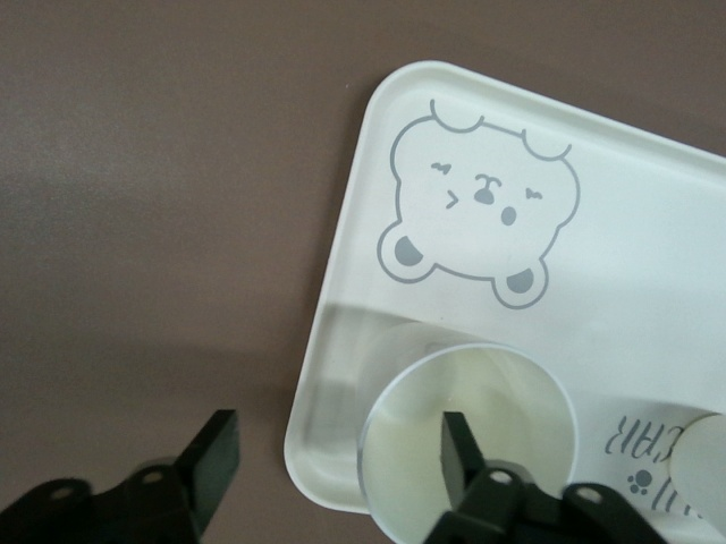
A vertical line starts at the photo's centre and slides sideways. To reach a side edge without ever crossing the tray @ (525, 221), which way should it slide, left or right?
=> left
Suppose you stand behind the camera facing the same way. Which shoulder, left or right, is the tray @ (525, 221) closer to?
=> right
